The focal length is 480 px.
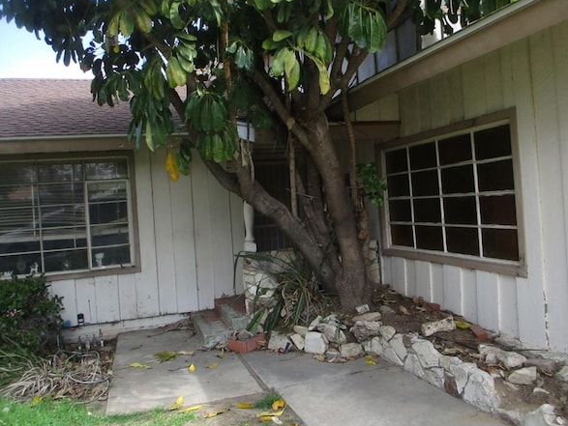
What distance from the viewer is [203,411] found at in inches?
147

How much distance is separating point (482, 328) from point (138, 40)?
168 inches

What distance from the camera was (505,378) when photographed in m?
3.53

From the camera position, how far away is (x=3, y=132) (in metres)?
5.61

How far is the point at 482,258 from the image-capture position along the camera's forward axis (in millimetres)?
4544

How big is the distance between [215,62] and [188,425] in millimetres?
3398

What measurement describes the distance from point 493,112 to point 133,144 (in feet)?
14.0

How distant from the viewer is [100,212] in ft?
20.9

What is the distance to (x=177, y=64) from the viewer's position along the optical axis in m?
3.58

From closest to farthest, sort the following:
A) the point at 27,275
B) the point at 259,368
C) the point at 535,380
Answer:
1. the point at 535,380
2. the point at 259,368
3. the point at 27,275

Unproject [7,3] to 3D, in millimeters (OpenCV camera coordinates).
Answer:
(-2466, -1873, 4314)

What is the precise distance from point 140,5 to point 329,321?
3.39 m

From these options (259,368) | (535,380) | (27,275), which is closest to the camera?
(535,380)

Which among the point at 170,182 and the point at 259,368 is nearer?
the point at 259,368

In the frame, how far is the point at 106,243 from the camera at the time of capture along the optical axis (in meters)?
6.42

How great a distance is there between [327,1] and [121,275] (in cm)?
448

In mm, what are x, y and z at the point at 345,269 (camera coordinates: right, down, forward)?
(687, 632, 5285)

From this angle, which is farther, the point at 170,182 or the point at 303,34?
the point at 170,182

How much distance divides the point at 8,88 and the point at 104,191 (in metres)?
3.48

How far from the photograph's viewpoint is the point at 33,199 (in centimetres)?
613

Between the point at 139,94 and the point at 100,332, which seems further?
the point at 100,332

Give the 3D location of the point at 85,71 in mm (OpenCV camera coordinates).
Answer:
(-1913, -1373, 4655)

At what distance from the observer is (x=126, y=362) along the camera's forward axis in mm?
5136
